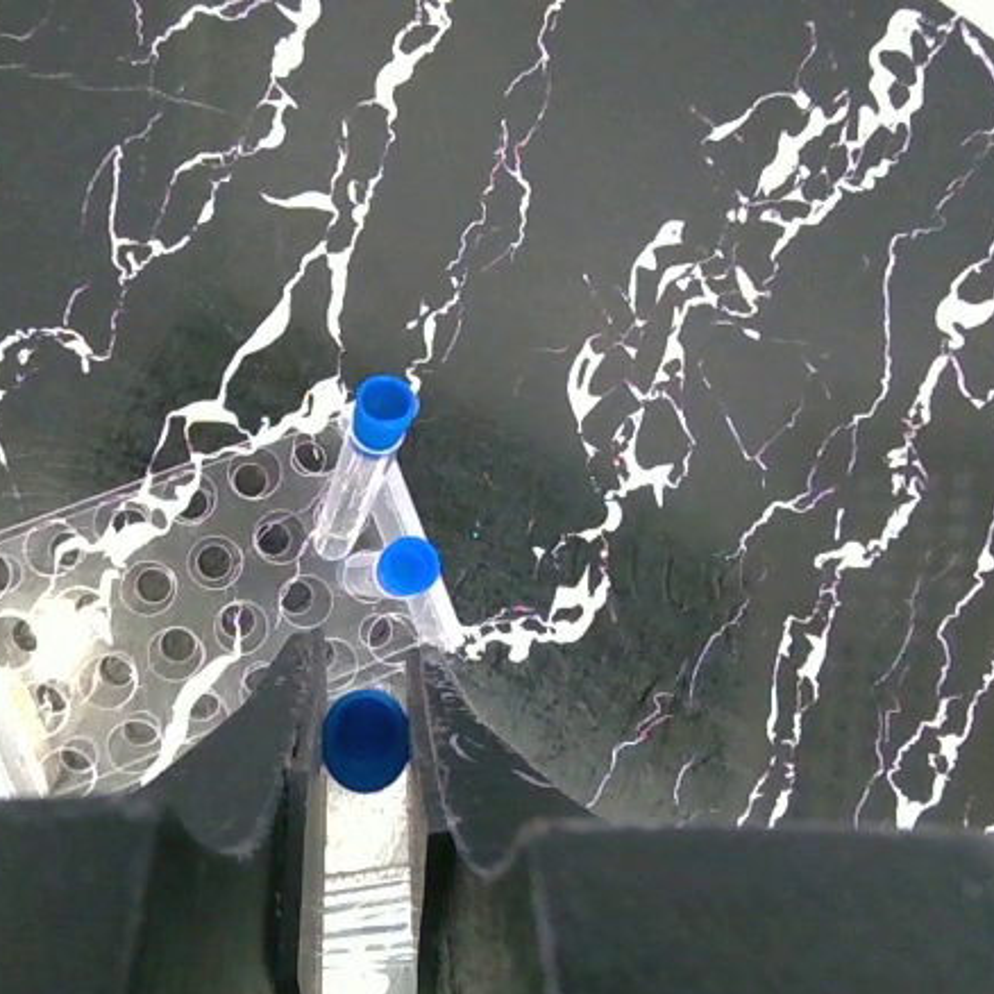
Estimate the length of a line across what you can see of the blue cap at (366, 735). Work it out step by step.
Physical size ≈ 1.4 cm
Opposite edges: (366, 691), (366, 790)
Apparent size = 790 − 691 = 99 px
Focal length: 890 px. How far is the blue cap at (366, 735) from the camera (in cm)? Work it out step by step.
Distance from the camera = focal length × physical size ÷ apparent size = 890 × 1.4 ÷ 99 = 12.6 cm
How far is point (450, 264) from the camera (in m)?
0.29
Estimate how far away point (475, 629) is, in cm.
28.7
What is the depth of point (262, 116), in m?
0.28
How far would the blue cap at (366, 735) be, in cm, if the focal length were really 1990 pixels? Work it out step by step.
Distance from the camera = focal length × physical size ÷ apparent size = 1990 × 1.4 ÷ 99 = 28.1 cm
